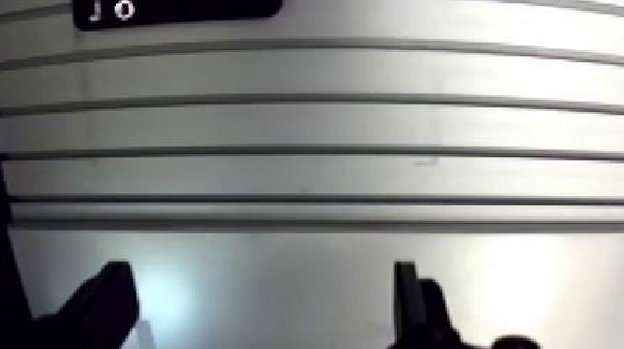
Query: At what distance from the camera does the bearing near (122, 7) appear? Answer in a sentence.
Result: The bearing near (122, 7) sits about 45.7 centimeters away.
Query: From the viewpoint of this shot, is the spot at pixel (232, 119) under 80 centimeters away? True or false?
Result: true
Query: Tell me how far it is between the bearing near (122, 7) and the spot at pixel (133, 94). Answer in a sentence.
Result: That's roughly 8.6 centimeters.
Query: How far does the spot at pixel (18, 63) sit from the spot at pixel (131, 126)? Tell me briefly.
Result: ~15.0 centimeters
